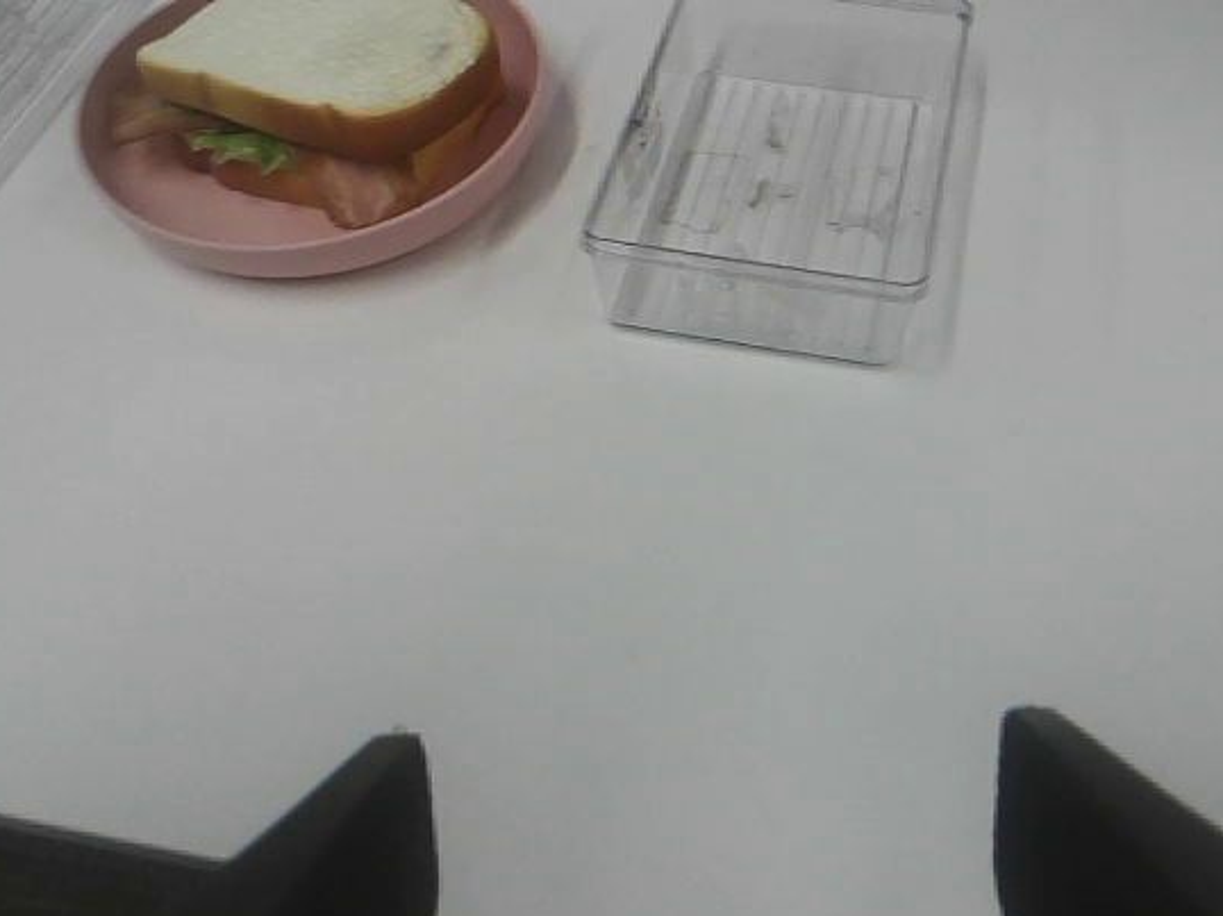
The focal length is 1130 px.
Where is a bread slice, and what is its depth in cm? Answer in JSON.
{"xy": [346, 78], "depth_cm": 46.6}
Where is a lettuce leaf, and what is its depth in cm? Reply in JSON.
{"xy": [246, 146], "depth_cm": 47.9}
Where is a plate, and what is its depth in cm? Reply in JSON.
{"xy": [221, 228], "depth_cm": 48.2}
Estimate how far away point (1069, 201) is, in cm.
49.6
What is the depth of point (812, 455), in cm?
42.0
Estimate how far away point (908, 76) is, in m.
0.533
